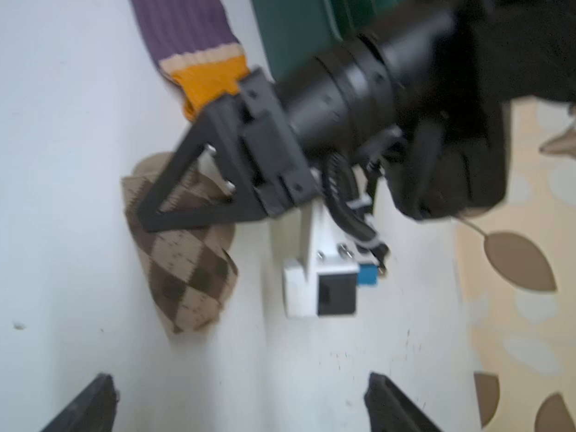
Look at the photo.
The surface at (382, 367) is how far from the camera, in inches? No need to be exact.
16
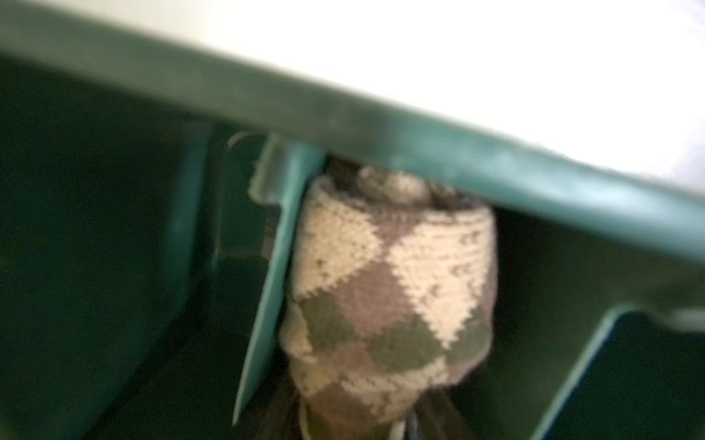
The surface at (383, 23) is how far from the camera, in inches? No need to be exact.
4
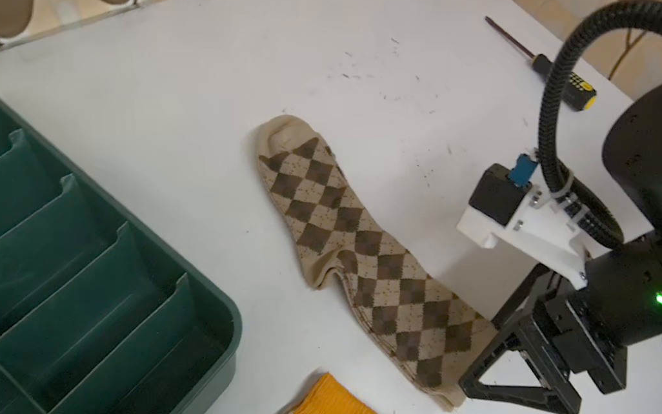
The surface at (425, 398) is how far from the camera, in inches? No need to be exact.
14
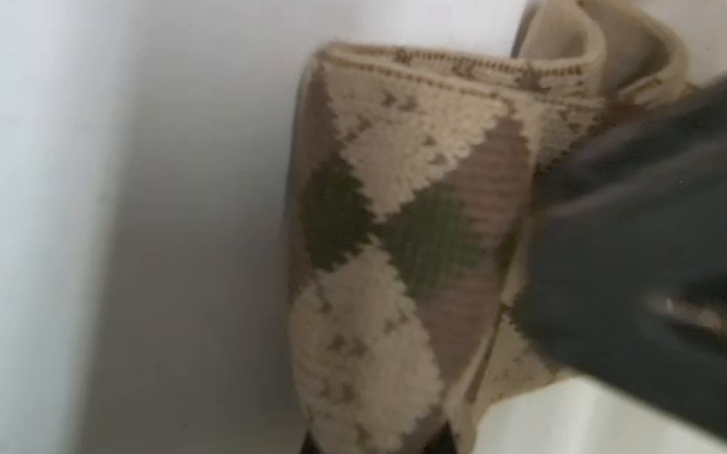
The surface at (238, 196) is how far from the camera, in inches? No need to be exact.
3
